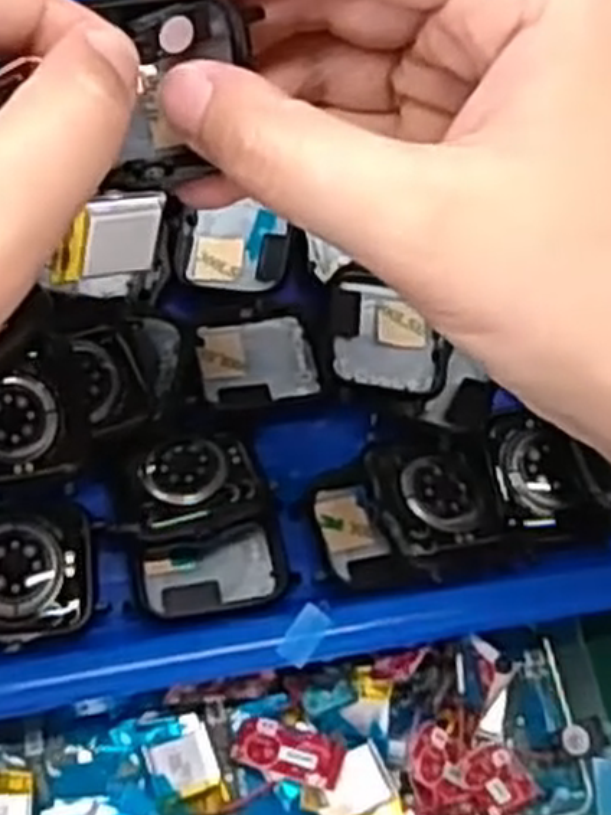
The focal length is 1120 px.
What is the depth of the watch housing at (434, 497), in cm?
31.6
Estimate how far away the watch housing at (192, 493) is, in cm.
31.7
